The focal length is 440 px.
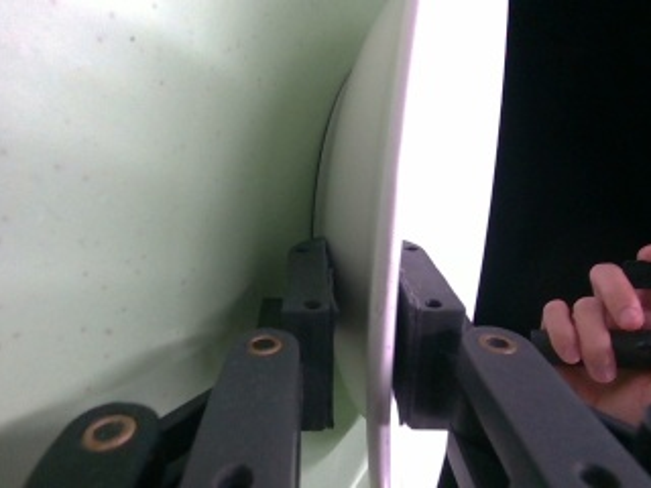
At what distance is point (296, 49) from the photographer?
0.10 meters

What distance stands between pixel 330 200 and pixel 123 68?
51 millimetres

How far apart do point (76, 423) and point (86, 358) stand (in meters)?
0.01

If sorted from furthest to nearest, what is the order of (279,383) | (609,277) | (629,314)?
(609,277)
(629,314)
(279,383)

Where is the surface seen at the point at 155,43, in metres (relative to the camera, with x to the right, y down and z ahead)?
(-0.026, -0.030, 0.065)

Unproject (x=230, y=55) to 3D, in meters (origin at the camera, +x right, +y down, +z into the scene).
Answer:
(-0.018, -0.035, 0.082)

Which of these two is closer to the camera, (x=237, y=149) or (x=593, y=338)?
(x=237, y=149)

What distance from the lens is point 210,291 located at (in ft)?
0.28

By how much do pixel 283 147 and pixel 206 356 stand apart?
5.1 cm

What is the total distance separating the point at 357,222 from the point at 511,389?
1.56 inches

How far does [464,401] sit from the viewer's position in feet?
0.23

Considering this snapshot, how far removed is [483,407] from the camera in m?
0.06

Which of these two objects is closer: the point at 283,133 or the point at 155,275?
the point at 155,275

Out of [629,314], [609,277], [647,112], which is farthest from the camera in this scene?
[647,112]

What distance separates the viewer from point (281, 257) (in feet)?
0.32

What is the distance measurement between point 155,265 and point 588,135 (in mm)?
947

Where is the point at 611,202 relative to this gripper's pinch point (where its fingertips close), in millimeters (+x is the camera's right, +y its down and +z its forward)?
(520, -84, 709)

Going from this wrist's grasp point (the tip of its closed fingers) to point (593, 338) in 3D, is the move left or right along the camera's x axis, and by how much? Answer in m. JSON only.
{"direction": "right", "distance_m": 0.152}

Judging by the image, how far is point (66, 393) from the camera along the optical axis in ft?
0.19

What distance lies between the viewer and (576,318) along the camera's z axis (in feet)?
0.92

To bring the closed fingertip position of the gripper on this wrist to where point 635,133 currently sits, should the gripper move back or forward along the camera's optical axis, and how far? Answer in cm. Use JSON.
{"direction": "forward", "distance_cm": 71.5}

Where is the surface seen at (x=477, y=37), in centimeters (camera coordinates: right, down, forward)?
(6.3, -8.6, 18.4)

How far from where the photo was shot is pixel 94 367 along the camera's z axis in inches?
2.46

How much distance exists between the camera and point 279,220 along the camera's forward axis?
0.338 feet

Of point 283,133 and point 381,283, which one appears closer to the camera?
point 381,283

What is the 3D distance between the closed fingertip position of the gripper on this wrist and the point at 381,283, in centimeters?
4.2

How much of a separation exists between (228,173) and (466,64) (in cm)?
14.6
